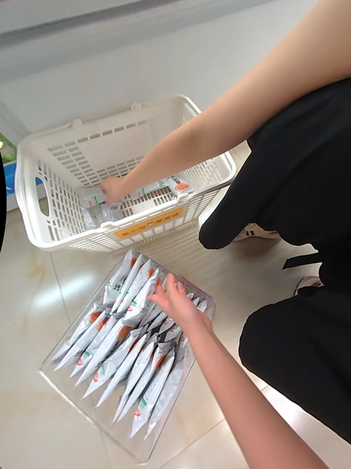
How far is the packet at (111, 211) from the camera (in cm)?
53.9
